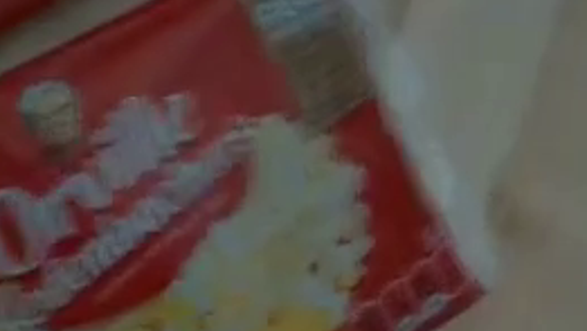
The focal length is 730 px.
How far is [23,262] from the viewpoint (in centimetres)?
13.6

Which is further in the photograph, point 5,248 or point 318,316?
point 318,316

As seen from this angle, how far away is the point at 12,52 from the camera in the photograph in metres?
0.155

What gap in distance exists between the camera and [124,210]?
14.8cm

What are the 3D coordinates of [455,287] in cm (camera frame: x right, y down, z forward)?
(4.0, 3.1, 19.5)

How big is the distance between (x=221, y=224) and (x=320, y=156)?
0.031 m

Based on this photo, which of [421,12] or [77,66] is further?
[421,12]

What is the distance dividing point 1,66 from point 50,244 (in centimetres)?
4.3

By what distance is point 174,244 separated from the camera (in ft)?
0.499

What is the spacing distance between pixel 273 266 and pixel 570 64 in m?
0.124

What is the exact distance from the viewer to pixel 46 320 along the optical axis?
0.448 feet

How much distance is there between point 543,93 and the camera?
23.3 centimetres

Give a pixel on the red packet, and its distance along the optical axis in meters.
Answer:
[77,287], 0.140 meters

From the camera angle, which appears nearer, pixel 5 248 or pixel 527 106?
pixel 5 248

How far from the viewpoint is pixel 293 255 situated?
0.167 m

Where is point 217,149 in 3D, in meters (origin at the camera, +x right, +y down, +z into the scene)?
(-0.017, -0.003, 0.160)

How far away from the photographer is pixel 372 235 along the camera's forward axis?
0.181m

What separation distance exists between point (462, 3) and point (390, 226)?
0.072 metres
